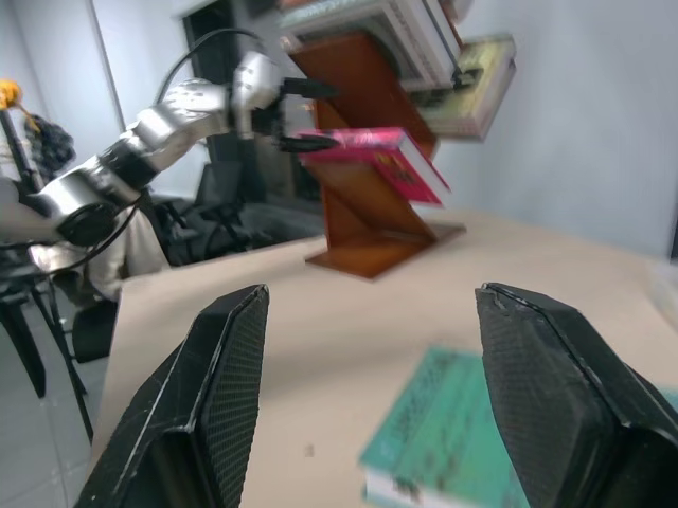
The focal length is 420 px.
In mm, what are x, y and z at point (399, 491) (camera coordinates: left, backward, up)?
(-45, -285, -164)

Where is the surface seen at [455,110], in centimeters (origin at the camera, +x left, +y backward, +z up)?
(-19.0, -65.6, 22.5)

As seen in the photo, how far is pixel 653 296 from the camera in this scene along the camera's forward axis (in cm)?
50.8

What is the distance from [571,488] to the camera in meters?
0.063

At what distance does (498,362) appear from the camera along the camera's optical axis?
0.088m

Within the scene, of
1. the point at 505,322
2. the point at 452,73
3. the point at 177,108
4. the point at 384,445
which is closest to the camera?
the point at 505,322

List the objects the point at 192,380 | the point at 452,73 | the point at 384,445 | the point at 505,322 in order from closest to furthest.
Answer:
the point at 192,380, the point at 505,322, the point at 384,445, the point at 452,73

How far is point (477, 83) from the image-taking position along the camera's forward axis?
63.5 cm

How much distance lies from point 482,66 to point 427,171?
197mm

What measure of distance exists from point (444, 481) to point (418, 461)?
0.073 ft

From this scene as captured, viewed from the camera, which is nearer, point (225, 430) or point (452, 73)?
point (225, 430)

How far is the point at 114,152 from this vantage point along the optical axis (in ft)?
1.561

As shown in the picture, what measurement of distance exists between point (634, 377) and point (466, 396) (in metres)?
0.312

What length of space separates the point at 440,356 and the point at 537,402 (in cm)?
35.2

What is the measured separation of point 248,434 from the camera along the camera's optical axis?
0.264 ft

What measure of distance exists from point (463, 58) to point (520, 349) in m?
0.692

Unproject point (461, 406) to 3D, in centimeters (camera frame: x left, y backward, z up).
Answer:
(-10.3, -33.9, -12.5)

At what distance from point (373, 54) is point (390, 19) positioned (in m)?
0.060

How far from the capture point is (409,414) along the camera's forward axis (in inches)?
13.35

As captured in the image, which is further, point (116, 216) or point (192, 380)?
point (116, 216)

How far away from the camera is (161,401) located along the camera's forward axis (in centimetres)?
6.2

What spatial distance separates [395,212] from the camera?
2.389 feet

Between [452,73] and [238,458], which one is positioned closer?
[238,458]
